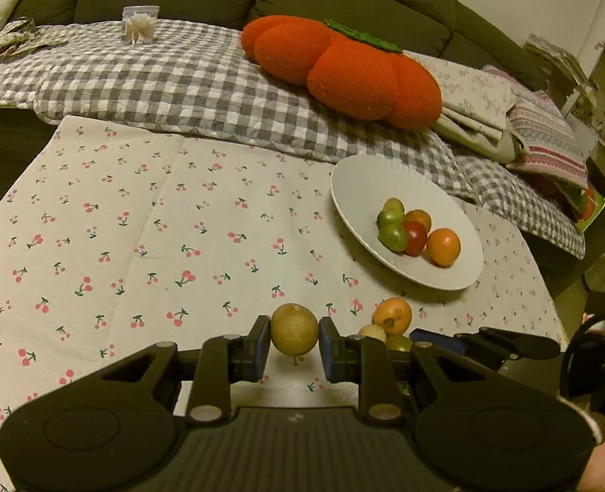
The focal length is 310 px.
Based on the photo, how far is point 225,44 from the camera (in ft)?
1.735

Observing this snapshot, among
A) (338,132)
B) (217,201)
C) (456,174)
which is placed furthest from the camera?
(456,174)

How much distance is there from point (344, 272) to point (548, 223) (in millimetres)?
645

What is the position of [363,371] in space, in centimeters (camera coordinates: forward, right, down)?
(8.4, 1.8, 3.7)

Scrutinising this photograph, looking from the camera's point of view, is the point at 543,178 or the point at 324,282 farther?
the point at 543,178

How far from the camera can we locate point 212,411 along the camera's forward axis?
60mm

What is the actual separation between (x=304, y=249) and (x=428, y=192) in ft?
0.740

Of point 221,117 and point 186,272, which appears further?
point 221,117

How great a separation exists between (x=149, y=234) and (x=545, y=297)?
1.925 ft

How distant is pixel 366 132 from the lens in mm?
441

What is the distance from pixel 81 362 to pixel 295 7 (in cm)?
92.8

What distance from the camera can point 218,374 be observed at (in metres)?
0.078

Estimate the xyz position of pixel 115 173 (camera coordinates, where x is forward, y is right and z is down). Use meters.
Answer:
(0.287, -0.208, -0.082)

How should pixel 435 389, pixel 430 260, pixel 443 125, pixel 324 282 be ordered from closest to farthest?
pixel 435 389 < pixel 324 282 < pixel 430 260 < pixel 443 125

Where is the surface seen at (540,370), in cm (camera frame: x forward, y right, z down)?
(15.9, 17.6, 9.0)

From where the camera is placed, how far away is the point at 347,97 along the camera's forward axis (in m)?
0.372

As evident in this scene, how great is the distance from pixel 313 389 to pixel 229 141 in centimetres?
31.2

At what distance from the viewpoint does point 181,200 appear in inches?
11.58

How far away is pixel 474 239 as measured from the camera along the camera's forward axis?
358 millimetres

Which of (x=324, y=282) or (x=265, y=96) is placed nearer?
(x=324, y=282)

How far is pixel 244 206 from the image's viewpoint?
31.5 centimetres

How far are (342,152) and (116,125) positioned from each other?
31.4cm

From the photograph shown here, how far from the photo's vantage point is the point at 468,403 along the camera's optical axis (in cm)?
5.7
